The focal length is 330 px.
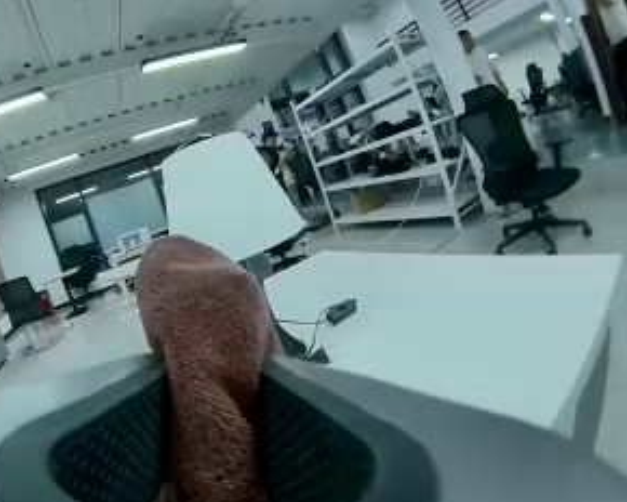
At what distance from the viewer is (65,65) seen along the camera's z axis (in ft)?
7.609

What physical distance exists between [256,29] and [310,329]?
158.80 inches

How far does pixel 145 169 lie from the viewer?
4.407 m

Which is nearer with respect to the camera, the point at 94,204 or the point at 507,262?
the point at 507,262

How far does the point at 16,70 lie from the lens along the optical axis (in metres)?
1.931

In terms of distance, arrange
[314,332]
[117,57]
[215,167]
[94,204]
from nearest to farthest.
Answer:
[215,167] < [314,332] < [117,57] < [94,204]

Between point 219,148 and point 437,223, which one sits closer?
point 219,148

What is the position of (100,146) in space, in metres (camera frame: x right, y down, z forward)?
(-3.126, -1.530, 3.983)

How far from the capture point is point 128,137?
13.456 feet

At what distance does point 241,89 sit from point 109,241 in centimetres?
320.4

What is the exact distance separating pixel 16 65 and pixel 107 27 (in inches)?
39.06

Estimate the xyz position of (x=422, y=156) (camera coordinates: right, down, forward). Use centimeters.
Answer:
(121.8, -98.2, 355.2)

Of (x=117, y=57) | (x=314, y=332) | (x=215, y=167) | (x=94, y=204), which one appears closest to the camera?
(x=215, y=167)

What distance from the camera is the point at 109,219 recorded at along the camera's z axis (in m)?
4.208

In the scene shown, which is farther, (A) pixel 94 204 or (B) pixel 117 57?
(A) pixel 94 204

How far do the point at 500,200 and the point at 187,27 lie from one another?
330.9cm

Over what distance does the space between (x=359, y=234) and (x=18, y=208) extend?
5119 mm

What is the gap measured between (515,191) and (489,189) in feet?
0.652

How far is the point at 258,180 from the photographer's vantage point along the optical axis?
44.9 centimetres

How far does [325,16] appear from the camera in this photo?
3679 millimetres

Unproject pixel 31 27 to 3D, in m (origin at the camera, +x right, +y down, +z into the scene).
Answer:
(-2.163, -1.779, 1.565)

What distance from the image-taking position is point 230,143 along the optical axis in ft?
1.437

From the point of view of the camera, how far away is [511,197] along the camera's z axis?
214.0 centimetres
